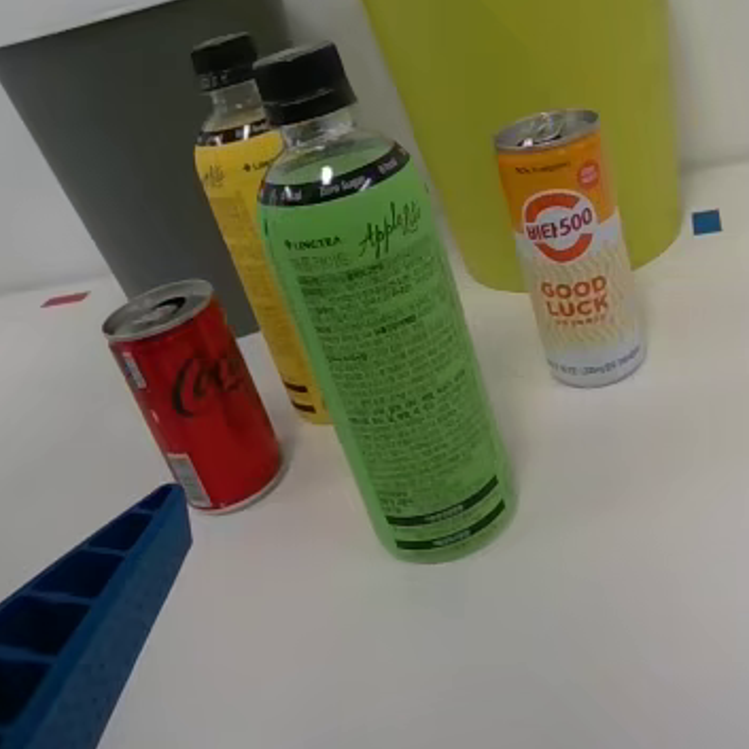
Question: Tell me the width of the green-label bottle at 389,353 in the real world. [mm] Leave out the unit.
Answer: 59

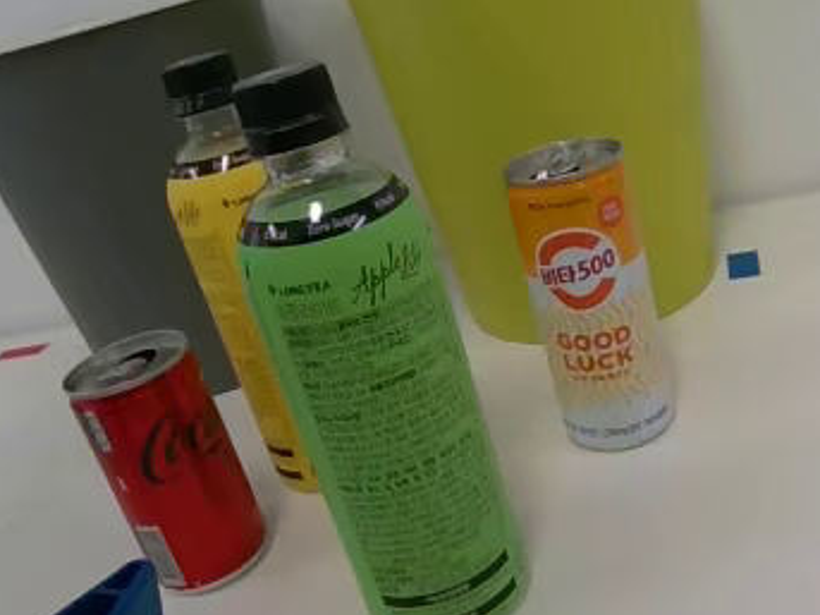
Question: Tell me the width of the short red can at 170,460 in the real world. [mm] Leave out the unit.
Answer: 50

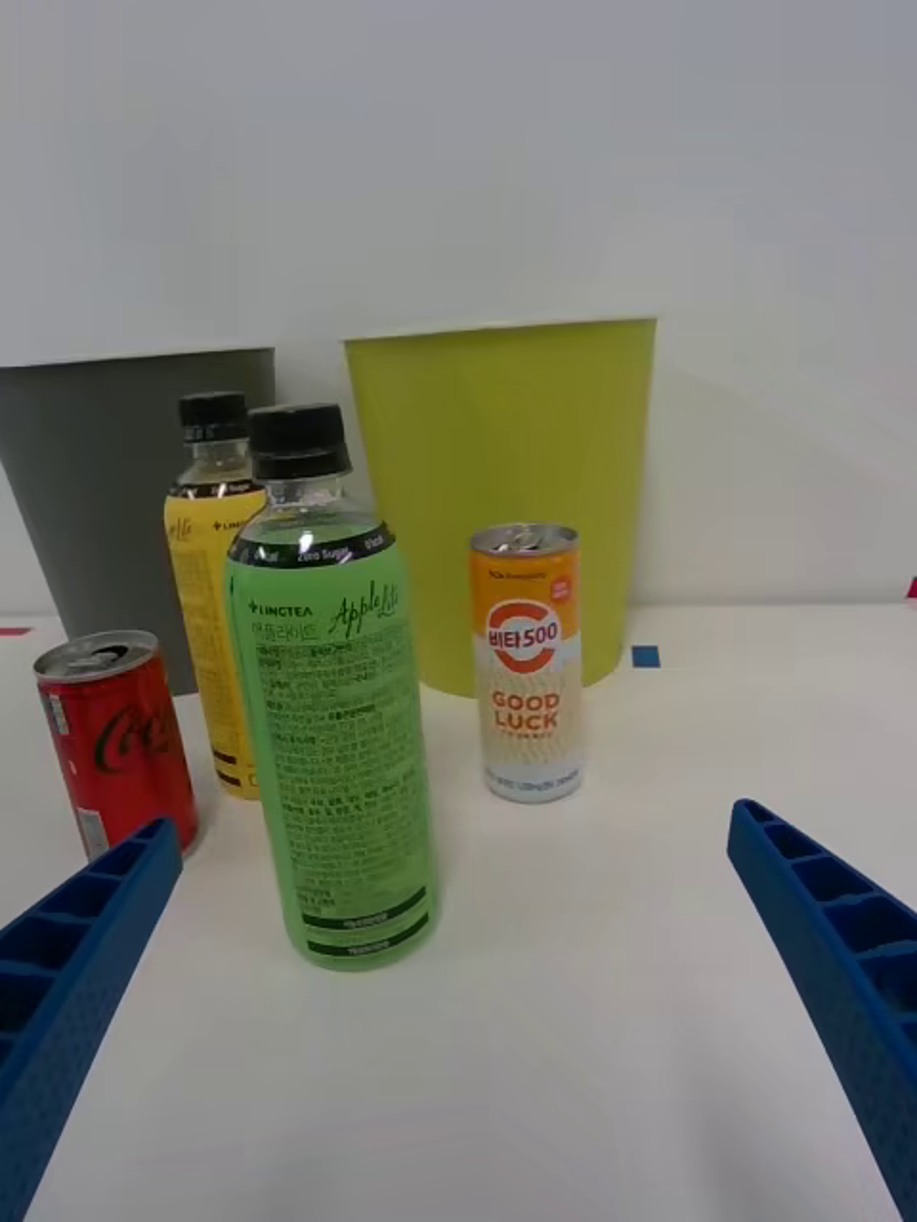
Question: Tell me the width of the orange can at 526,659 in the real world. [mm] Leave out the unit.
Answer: 52

